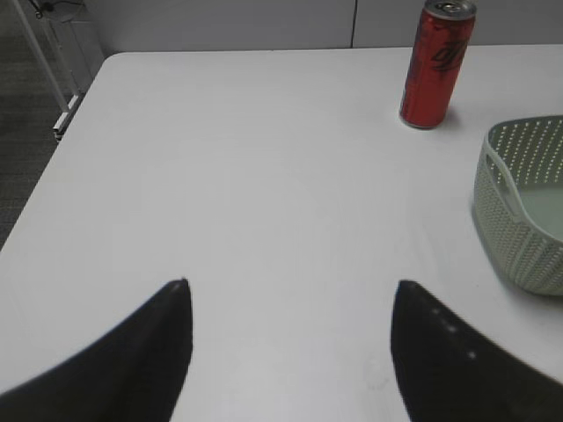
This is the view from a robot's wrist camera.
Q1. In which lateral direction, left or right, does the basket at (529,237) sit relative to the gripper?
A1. right

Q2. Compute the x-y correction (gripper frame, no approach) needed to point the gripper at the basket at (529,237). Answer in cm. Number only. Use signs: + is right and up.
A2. 19.4, -8.0

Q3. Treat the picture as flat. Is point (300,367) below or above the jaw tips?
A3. below

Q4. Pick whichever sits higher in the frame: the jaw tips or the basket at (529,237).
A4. the basket at (529,237)

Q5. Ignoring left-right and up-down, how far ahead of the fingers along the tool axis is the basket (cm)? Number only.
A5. 21.6

